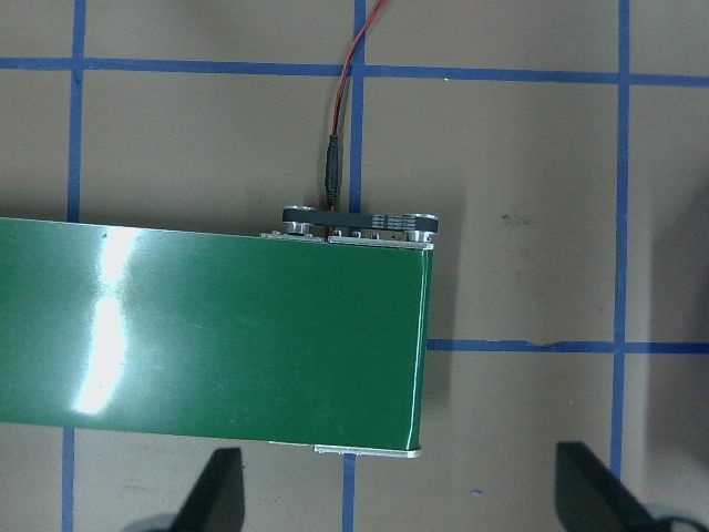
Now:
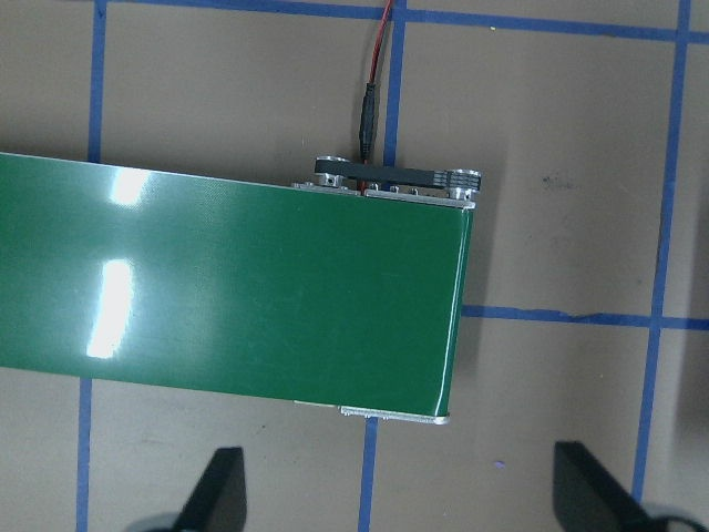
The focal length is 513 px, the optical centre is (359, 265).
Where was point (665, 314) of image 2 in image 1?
[627, 339]
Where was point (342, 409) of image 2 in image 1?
[316, 447]
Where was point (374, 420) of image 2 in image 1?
[351, 456]
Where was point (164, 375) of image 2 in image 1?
[143, 422]
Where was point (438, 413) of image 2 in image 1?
[409, 447]
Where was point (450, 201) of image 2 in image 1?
[409, 243]
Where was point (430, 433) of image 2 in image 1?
[405, 467]
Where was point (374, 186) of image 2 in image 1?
[338, 233]
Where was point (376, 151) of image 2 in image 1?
[341, 197]
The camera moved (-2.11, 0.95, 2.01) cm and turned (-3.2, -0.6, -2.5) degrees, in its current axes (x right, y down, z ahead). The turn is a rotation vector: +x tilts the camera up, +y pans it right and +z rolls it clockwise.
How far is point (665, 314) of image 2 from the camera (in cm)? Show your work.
Match in image 1: (627, 339)
Lens distortion: small
Corrected for the turn = (627, 339) rotated by (3.2, 0.6, 2.5) degrees = (629, 322)
Disparity in x = 629 − 665 = -36 px
Pixels from centre = 629 − 359 = 270 px
Depth = (focal length × move right − pixels from centre × move ahead) / disparity = (513 × (-2.11) − 270 × 2.01) / (-36) = (-1082.43 − 542.7) / (-36) = -1625.13 / (-36) = 45.1 cm
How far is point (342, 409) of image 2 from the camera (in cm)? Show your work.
Match in image 1: (316, 447)
Lens distortion: small
Corrected for the turn = (316, 447) rotated by (3.2, 0.6, 2.5) degrees = (315, 413)
Disparity in x = 315 − 342 = -27 px
Pixels from centre = 315 − 359 = -44 px
Depth = (focal length × move right − pixels from centre × move ahead) / disparity = (513 × (-2.11) − (-44) × 2.01) / (-27) = (-1082.43 − (-88.44)) / (-27) = -993.99 / (-27) = 36.8 cm
